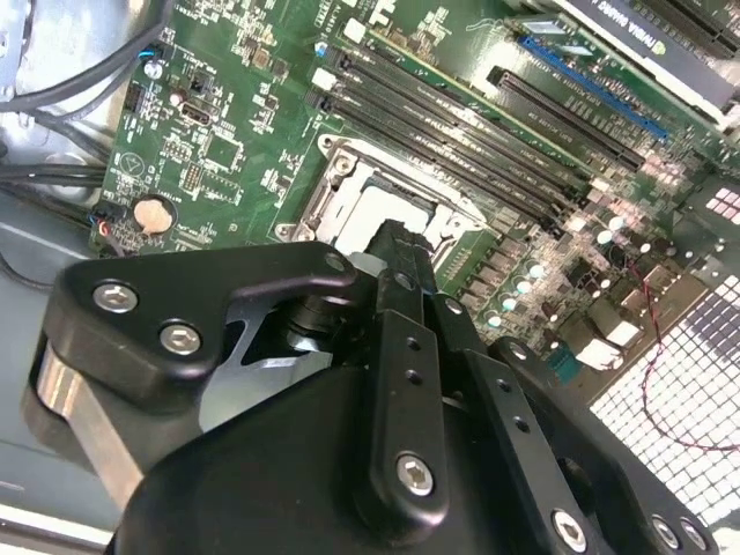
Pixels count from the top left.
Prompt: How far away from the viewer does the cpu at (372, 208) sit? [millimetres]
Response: approx. 244 mm

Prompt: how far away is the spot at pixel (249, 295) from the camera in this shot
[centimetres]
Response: approx. 8.7 cm

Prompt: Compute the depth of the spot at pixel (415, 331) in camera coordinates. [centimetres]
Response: approx. 9.6 cm

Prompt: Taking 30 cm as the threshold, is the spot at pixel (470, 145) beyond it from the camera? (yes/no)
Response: no

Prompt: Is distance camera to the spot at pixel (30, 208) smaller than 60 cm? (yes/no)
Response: yes

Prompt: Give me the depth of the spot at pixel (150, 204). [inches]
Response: approx. 9.6 in

